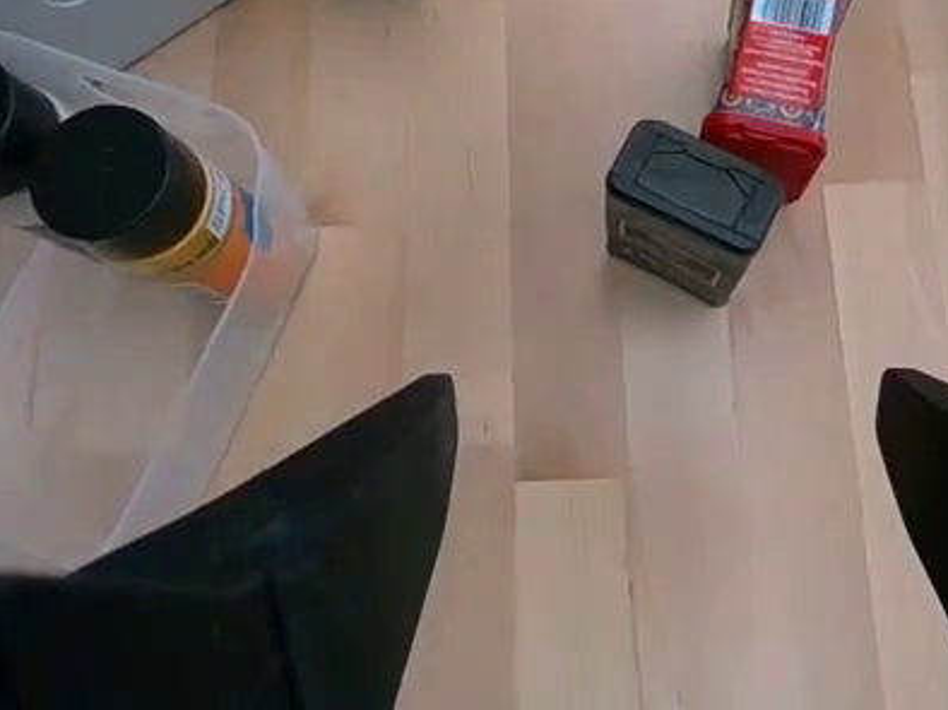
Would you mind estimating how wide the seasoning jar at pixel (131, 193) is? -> 1.7 inches
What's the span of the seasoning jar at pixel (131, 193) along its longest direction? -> 2.9 inches
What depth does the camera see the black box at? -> 10.5 inches
